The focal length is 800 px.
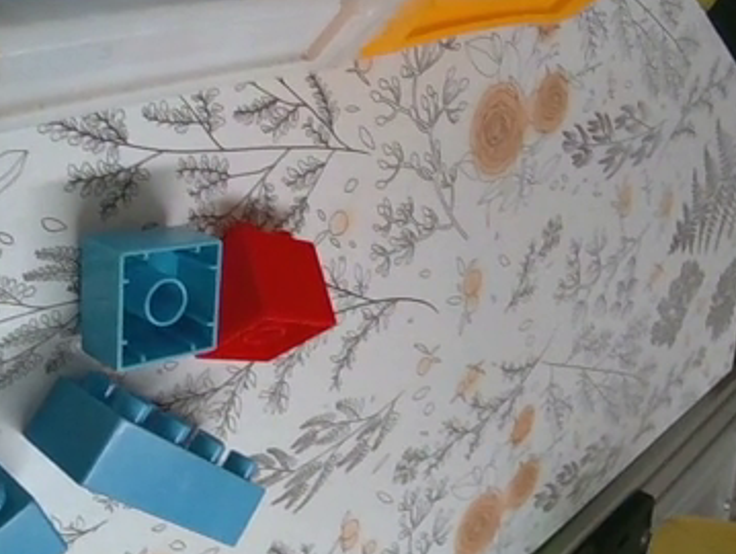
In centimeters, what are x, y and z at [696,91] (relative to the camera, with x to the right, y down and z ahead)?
(18.7, -10.7, 47.9)

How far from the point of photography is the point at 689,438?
2.031ft

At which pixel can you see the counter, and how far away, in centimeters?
(538, 306), 40.2 centimeters

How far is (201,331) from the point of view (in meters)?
0.217

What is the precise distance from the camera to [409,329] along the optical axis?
325 millimetres

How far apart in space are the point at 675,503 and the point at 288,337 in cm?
49.4

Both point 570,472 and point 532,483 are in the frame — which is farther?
point 570,472

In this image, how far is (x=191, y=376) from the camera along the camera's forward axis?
0.804 ft

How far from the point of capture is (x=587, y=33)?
0.372 metres

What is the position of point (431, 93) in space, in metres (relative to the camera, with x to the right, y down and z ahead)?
(0.023, -0.068, 0.299)

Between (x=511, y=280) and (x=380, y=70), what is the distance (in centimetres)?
13.7

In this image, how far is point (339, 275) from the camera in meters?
0.285

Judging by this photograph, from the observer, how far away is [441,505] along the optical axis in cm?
38.0

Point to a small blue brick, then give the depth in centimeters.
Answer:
[150, 294], 20.0 centimeters

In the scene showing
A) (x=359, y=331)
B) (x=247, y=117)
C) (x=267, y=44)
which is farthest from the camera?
(x=359, y=331)

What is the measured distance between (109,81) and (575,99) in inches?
10.50

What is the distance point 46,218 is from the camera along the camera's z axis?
19.5 centimetres

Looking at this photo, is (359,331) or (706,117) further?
(706,117)

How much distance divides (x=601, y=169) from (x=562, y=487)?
7.35 inches
